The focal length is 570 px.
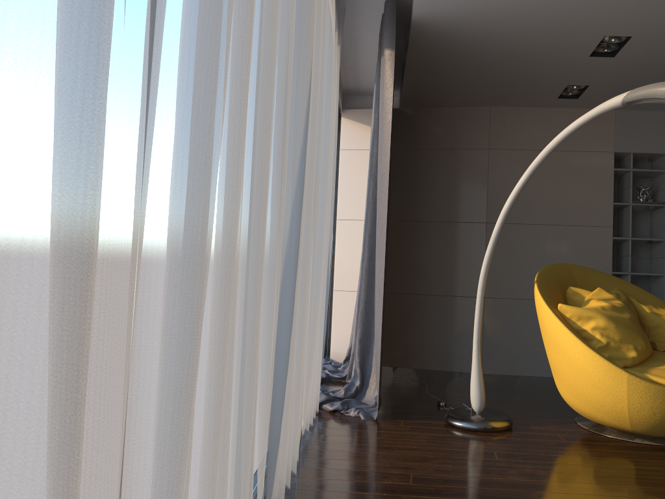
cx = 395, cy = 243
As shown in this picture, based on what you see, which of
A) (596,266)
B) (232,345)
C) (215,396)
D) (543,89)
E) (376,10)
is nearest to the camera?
(215,396)

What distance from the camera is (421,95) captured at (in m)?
5.15

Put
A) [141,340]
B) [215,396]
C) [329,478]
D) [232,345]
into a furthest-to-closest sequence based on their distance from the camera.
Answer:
[329,478] → [232,345] → [215,396] → [141,340]

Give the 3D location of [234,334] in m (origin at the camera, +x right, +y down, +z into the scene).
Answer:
(-0.34, 0.19, 1.19)

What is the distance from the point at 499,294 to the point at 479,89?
1847mm

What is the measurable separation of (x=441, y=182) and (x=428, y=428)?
273 cm

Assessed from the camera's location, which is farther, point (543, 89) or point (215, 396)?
point (543, 89)

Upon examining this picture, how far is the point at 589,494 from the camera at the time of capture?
7.73ft

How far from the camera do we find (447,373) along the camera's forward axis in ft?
17.0

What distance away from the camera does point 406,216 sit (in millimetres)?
5493

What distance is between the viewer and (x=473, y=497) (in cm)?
227

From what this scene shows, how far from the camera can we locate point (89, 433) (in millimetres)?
617

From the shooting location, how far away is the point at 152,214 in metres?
0.81

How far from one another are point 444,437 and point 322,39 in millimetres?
2148

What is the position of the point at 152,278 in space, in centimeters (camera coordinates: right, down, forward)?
(-34, 5, 80)

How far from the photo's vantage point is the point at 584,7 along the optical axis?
339cm

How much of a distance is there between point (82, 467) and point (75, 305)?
0.23 m

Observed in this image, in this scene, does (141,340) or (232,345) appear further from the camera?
(232,345)

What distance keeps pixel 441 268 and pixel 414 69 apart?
184 centimetres

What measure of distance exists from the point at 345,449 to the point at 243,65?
86.0 inches

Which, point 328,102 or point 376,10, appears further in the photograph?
point 376,10

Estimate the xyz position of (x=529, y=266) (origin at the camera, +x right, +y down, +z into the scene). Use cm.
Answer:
(124, 21, 529)

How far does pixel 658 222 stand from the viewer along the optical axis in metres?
5.40
